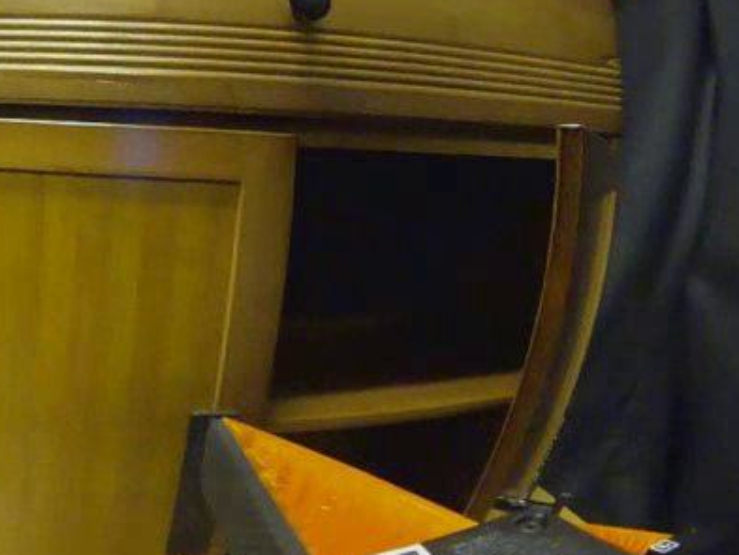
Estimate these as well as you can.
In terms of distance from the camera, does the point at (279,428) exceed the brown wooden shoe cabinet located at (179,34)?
Yes.
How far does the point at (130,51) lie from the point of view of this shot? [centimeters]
27.7
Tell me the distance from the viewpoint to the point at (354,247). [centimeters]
72.6
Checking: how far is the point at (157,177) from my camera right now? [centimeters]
30.3
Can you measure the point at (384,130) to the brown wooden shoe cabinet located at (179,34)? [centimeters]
13.9
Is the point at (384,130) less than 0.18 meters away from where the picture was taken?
No.
